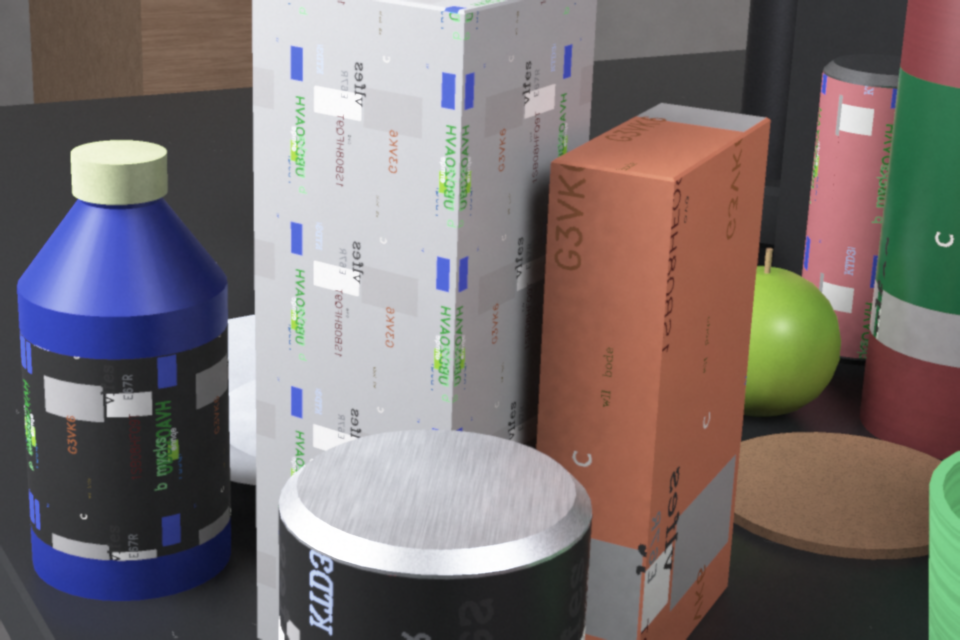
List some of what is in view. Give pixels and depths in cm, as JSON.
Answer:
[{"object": "bottle", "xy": [125, 388], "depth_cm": 56.2}, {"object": "box", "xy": [653, 354], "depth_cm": 50.1}]

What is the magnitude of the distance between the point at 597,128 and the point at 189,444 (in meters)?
0.688

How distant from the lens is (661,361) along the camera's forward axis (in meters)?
0.501

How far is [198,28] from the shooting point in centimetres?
191.0

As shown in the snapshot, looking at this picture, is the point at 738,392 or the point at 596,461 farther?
the point at 738,392

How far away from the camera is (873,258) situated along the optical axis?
2.601 feet

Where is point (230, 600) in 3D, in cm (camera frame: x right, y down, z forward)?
(-8.2, 9.3, 59.0)

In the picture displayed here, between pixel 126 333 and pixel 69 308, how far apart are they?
19mm

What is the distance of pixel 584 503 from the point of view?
16.57 inches

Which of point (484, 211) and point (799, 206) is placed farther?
point (799, 206)

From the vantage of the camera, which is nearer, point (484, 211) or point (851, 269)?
point (484, 211)

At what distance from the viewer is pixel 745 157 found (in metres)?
0.538

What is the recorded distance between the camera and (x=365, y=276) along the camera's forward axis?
0.502 m

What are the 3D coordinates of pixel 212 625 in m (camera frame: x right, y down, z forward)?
(-0.086, 0.098, 0.575)

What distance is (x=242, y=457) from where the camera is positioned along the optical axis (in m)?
0.677

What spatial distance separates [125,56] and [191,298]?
4.715ft

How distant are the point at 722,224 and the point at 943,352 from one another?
212 millimetres

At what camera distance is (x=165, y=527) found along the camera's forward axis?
583 mm
